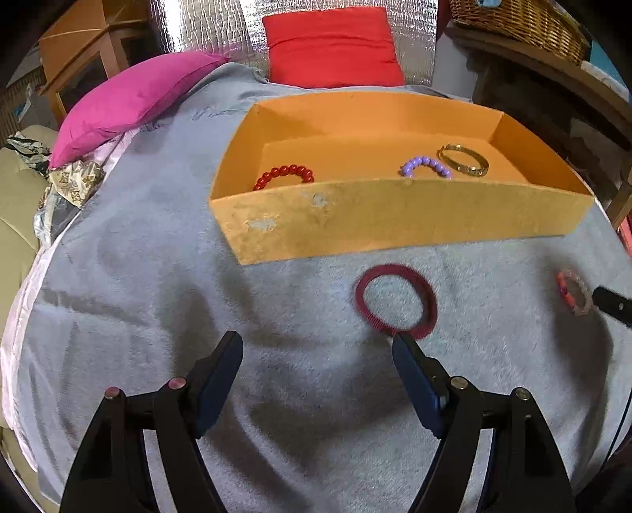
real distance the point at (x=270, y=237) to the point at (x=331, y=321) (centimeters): 6
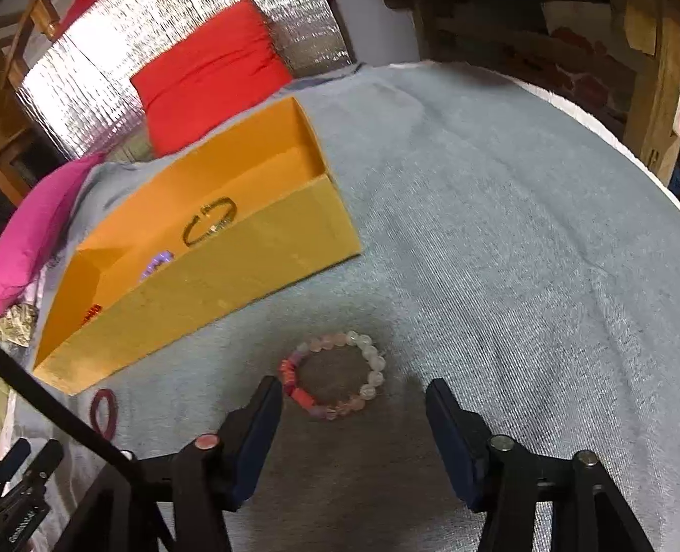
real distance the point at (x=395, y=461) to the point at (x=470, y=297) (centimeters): 9
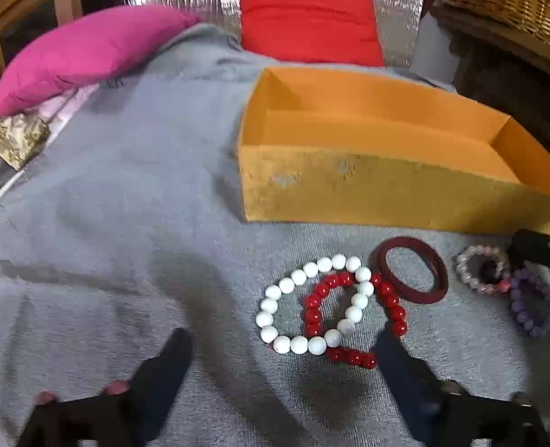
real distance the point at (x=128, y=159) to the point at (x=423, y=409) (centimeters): 32
